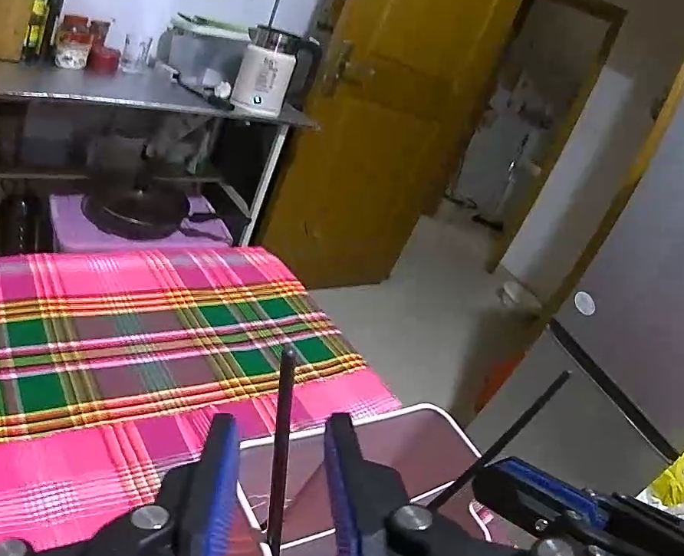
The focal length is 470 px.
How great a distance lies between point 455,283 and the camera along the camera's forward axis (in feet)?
8.845

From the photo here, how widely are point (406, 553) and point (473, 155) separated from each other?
3.812 meters

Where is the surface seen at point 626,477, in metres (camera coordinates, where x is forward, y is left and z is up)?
(0.907, -0.697, -0.456)

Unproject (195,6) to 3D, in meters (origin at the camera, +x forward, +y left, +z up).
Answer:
(1.317, 0.455, 0.907)

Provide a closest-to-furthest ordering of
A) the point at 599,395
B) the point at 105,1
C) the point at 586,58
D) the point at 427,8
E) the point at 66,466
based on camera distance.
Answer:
the point at 66,466 < the point at 599,395 < the point at 105,1 < the point at 427,8 < the point at 586,58

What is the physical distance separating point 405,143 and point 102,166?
1.112 meters

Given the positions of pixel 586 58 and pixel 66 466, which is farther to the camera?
pixel 586 58

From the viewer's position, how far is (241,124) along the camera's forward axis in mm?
1587

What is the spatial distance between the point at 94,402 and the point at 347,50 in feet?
4.356

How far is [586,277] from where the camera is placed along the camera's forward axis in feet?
3.426

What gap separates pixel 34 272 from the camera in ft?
1.390

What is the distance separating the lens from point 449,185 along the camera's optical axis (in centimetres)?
360.4

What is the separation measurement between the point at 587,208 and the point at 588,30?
130.9 cm

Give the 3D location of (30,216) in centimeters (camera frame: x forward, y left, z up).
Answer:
(125.6, 98.2, 21.2)

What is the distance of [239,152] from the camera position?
156.0 cm

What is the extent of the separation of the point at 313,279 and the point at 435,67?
3.236ft

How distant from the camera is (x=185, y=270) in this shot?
543 mm

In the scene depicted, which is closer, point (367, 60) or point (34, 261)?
point (34, 261)

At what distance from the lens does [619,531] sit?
0.538 ft

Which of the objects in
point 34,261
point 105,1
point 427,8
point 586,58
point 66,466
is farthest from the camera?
point 586,58

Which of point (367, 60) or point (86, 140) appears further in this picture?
point (367, 60)

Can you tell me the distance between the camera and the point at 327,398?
0.452m

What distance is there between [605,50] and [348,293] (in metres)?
2.227
